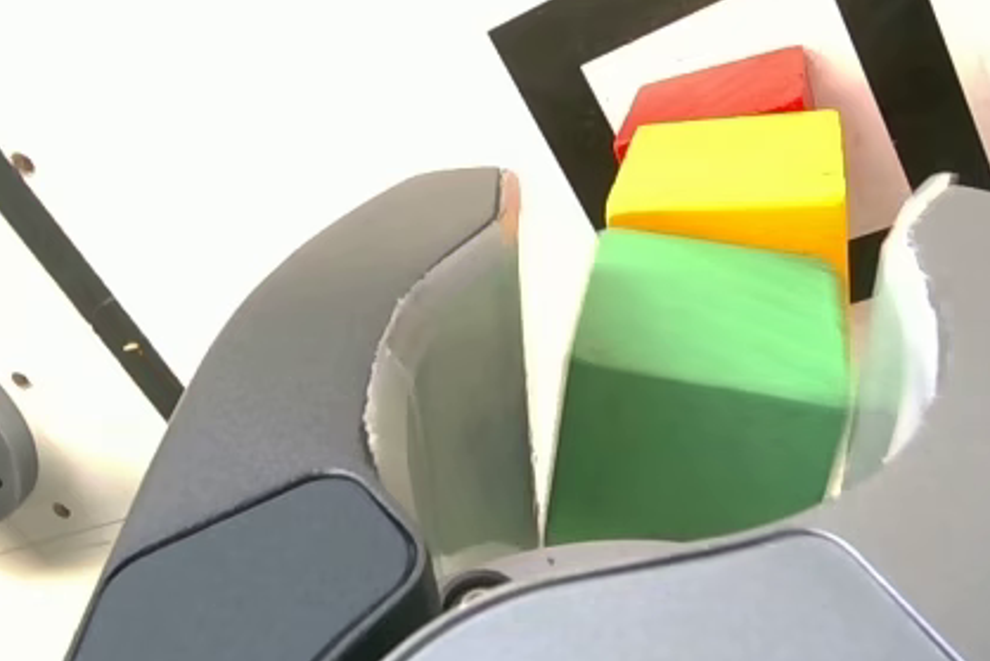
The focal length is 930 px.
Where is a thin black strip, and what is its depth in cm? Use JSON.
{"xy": [1, 181], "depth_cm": 31.0}
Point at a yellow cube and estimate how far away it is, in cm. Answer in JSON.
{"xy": [751, 181], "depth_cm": 15.9}
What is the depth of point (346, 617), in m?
0.063
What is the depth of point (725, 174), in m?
0.163
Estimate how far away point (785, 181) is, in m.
0.156
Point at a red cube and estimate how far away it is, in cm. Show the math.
Position in the image: (768, 84)
Edge pixels: (624, 124), (807, 75)
Size in pixels = sqrt((807 - 624)^2 + (124 - 75)^2) = 189 px
Physical size: about 4.0 cm
Depth = focal length * physical size / size in pixels = 930 * 4.0 / 189 = 19.7 cm
